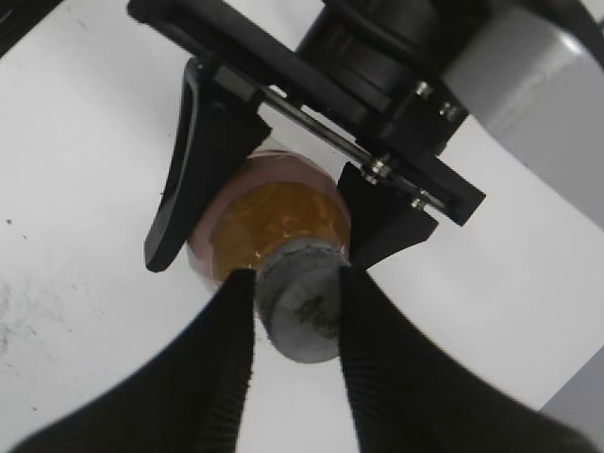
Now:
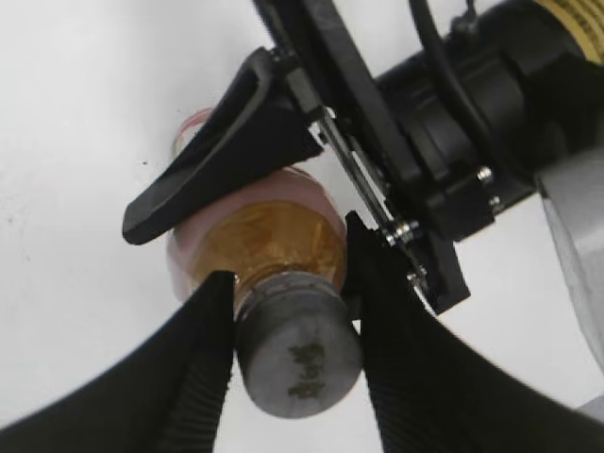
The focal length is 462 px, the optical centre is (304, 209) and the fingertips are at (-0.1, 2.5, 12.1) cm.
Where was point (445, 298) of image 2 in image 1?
[463, 208]
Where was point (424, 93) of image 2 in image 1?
[339, 39]
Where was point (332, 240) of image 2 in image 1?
[321, 200]
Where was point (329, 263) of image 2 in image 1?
[325, 221]
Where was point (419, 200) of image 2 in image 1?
[375, 135]
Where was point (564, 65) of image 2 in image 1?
out of view
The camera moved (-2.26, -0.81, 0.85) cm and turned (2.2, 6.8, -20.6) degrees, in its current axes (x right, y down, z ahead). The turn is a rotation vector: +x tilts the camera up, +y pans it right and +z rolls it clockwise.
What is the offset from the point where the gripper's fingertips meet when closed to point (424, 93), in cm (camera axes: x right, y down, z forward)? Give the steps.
Match in image 1: (339, 39)
Lens distortion: small
Corrected for the turn = (339, 39) rotated by (-2.2, -6.8, 20.6) degrees = (338, 73)
Parallax in x = 338 − 424 = -86 px
Pixels from centre = 338 − 304 = 34 px
Depth = (focal length × move right − pixels from centre × move ahead) / parallax = (462 × (-2.26) − 34 × 0.85) / (-86) = (-1044.12 − 28.9) / (-86) = -1073.02 / (-86) = 12.5 cm
Right of the camera = (x − centre x) × depth / focal length = (424 − 304) × 12.5 / 462 = 3.2 cm
Down from the camera = (y − centre y) × depth / focal length = (93 − 209) × 12.5 / 462 = -3.1 cm
Offset = (right, down, depth) − fingertips = (3.2, -3.1, 12.5) − (-0.1, 2.5, 12.1) = (3.3, -5.6, 0.4) cm
Between the fingers? no
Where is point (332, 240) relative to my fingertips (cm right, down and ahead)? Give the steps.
Match in image 1: (321, 200)
Lens distortion: small
Corrected for the turn = (321, 200) rotated by (-2.2, -6.8, 20.6) degrees = (266, 214)
Parallax in x = 266 − 332 = -66 px
Pixels from centre = 266 − 304 = -38 px
Depth = (focal length × move right − pixels from centre × move ahead) / parallax = (462 × (-2.26) − (-38) × 0.85) / (-66) = (-1044.12 − (-32.3)) / (-66) = -1011.82 / (-66) = 15.3 cm
Right of the camera = (x − centre x) × depth / focal length = (332 − 304) × 15.3 / 462 = 0.9 cm
Down from the camera = (y − centre y) × depth / focal length = (240 − 209) × 15.3 / 462 = 1.0 cm
Offset = (right, down, depth) − fingertips = (0.9, 1.0, 15.3) − (-0.1, 2.5, 12.1) = (1.0, -1.5, 3.2) cm
Between the fingers? no
